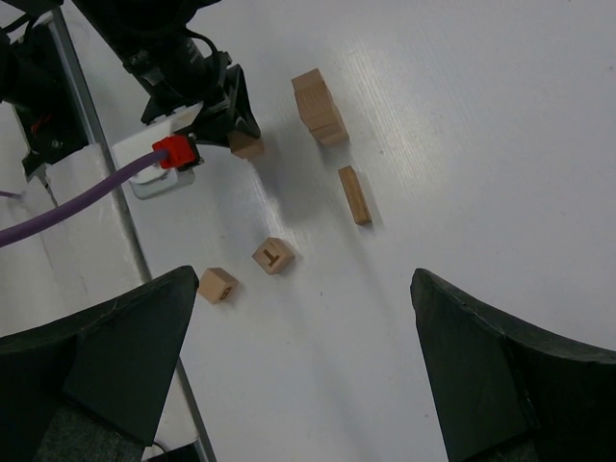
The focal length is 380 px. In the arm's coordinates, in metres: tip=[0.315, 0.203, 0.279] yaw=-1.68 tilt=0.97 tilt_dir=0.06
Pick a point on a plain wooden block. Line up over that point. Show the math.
Plain wooden block: at (217, 284)
Spot straight below the gripper: (374, 265)
Gap right in the image ≈ -0.171 m
Gap up in the image ≈ -0.021 m
Image right, in the arm's axes = (cos(yaw), sin(yaw)) = (cos(-1.68), sin(-1.68)) = (-0.109, -0.994)
Image up, in the arm's axes = (-sin(yaw), cos(yaw)) = (0.994, -0.109)
Move = gap right · image right + gap up · image up = -0.171 · (-0.109, -0.994) + (-0.021) · (0.994, -0.109) = (-0.002, 0.172) m
Target = tip + move = (0.315, 0.203) + (-0.002, 0.172) = (0.313, 0.375) m
Distance to move = √((-0.002)² + 0.172²) = 0.172 m
Lined up before the move (within 0.02 m)? 0.172 ≥ 0.02, so no
